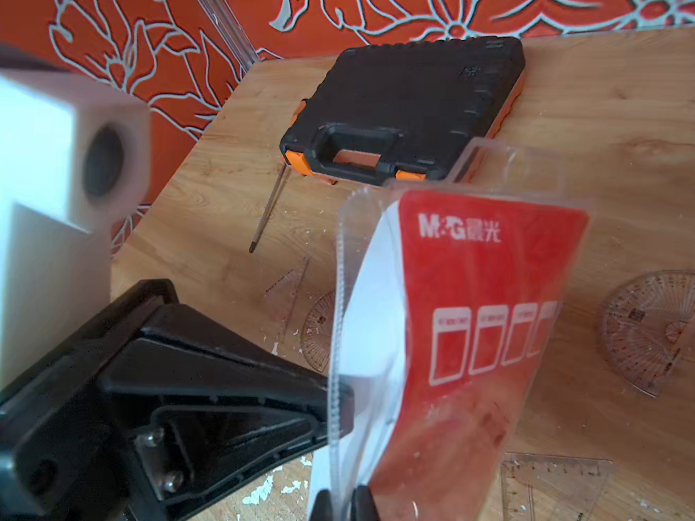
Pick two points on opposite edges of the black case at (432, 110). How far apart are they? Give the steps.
Real size: about 27.6 cm
Opposite edges: (293, 122), (510, 104)
Size in the image = sqrt((510 - 293)^2 + (122 - 104)^2) = 218 px
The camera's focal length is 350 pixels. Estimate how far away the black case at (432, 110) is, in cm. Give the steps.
Depth = focal length * real size / size in the image = 350 * 27.6 / 218 = 44.3 cm
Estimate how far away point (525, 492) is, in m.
0.26
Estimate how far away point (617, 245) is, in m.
0.30
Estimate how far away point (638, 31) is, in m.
0.38
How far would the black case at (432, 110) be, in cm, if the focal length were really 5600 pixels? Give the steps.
Depth = focal length * real size / size in the image = 5600 * 27.6 / 218 = 709.0 cm
